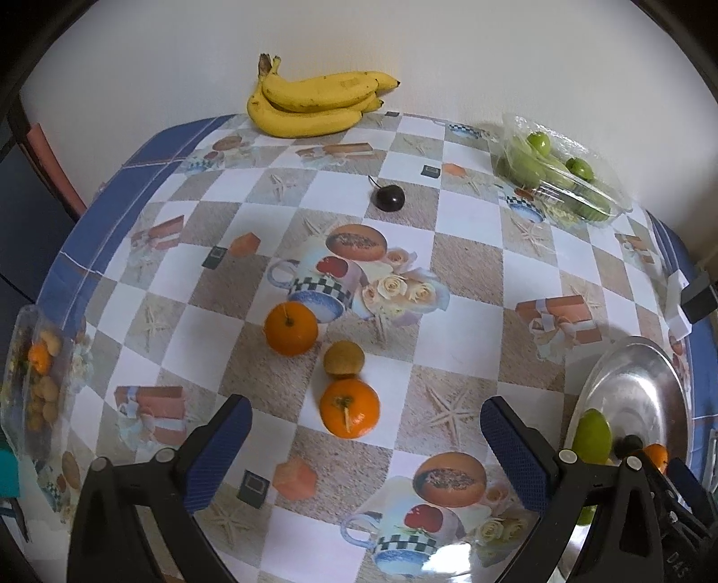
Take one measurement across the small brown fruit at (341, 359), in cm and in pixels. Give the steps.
Real span ~ 2.8 cm
Edge pixels: (322, 359), (365, 359)
Span in the image = 365 - 322 = 43 px
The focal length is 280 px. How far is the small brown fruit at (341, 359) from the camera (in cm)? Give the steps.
Distance = focal length * real span / span in the image = 280 * 2.8 / 43 = 18.2 cm
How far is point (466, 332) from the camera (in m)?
0.200
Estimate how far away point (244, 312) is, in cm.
21.0
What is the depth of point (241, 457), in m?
0.162
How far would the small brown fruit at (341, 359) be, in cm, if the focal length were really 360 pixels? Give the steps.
Distance = focal length * real span / span in the image = 360 * 2.8 / 43 = 23.4 cm
